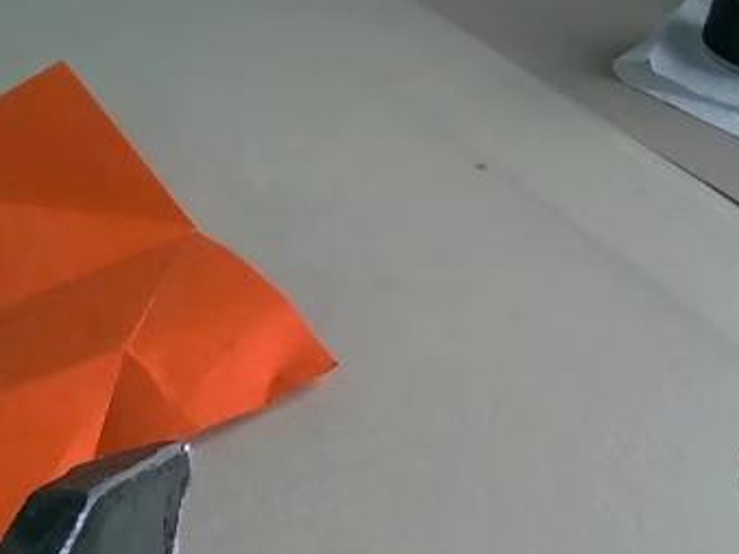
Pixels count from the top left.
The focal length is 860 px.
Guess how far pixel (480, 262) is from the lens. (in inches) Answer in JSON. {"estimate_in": 9.7}
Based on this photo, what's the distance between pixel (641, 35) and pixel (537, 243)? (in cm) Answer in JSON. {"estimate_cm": 16.5}
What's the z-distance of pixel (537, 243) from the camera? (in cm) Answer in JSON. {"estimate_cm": 25.6}
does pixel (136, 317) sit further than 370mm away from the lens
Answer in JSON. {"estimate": false}
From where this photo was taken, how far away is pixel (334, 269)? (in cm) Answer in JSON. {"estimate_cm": 23.7}
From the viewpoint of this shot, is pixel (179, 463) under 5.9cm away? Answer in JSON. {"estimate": false}
